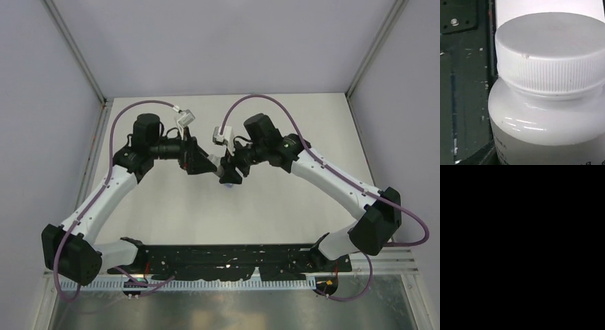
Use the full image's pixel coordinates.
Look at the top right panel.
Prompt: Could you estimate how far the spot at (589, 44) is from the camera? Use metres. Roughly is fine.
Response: 0.08 m

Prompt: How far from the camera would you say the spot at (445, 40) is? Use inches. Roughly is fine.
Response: 18 in

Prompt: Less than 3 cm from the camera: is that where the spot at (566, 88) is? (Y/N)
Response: N

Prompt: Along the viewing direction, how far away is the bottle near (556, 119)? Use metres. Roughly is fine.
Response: 0.08 m

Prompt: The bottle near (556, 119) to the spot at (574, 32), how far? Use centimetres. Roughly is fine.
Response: 3 cm

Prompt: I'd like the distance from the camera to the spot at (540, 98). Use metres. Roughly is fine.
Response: 0.08 m

